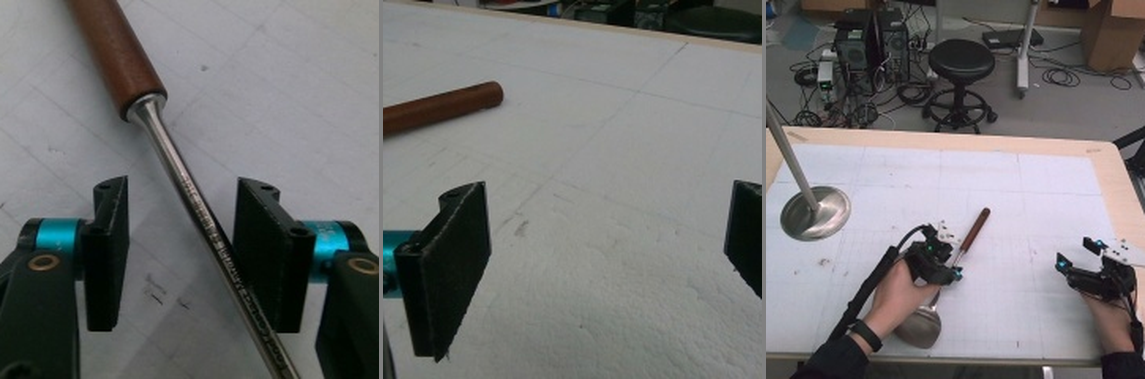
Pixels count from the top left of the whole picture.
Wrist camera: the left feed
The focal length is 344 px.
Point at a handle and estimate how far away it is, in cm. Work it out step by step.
Pixel: (120, 48)
Edges: (95, 61), (138, 41)
Apparent size = sqrt((138 - 95)^2 + (61 - 41)^2) = 47 px
Physical size: about 1.6 cm
Depth = focal length * physical size / apparent size = 344 * 1.6 / 47 = 11.7 cm
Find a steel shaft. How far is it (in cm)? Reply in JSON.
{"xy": [210, 237], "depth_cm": 8.7}
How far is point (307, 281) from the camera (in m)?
0.070
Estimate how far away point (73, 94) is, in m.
0.127
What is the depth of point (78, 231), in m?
0.078
